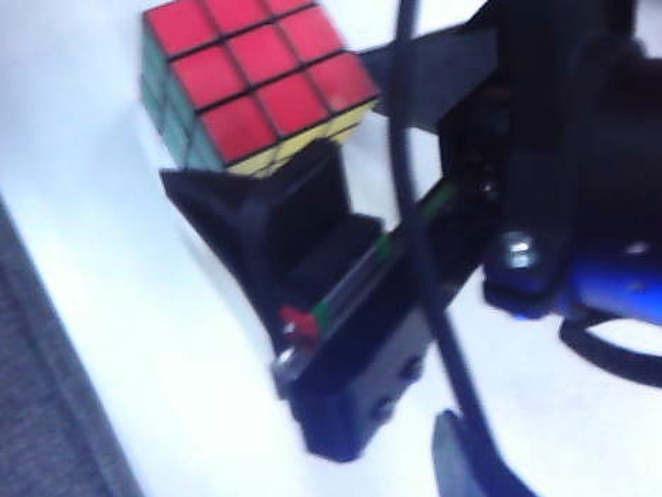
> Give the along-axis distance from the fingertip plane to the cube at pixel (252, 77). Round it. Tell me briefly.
12 centimeters along the approach axis.
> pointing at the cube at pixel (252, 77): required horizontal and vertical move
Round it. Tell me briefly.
1 centimeter to the right and 1 centimeter up, roughly.
